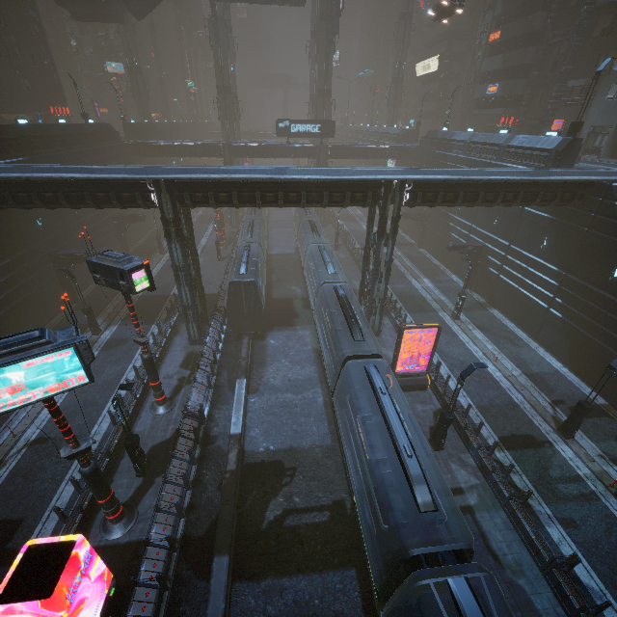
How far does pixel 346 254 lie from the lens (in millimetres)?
40438

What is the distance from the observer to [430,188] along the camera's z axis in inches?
736

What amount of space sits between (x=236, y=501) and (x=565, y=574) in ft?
44.6

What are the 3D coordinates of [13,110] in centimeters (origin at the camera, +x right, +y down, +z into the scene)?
(-3505, -2358, 3672)

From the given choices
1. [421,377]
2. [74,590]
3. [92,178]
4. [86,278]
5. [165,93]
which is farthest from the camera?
[165,93]

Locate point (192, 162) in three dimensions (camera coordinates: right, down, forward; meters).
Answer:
(-27.80, -34.95, 73.81)

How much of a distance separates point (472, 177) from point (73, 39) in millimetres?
86859

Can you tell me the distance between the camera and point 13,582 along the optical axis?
26.2 feet

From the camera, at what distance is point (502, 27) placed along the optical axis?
39.3 metres

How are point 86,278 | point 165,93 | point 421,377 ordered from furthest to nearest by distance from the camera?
point 165,93 → point 86,278 → point 421,377

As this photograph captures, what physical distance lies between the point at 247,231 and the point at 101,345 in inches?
638

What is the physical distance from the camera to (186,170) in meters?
18.5

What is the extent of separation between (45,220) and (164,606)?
28966 millimetres

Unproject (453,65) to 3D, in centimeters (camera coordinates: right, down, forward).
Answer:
(2673, -4485, 5684)

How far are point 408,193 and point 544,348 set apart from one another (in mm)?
16688

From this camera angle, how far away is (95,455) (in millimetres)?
15703

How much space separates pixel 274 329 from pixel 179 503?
16062 millimetres

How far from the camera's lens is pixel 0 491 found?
1412 cm

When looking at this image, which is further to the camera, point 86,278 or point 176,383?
point 86,278

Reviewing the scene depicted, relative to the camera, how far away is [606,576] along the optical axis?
1186cm

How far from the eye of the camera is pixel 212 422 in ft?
59.3

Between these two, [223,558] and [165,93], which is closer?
[223,558]

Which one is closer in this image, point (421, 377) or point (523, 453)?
point (523, 453)
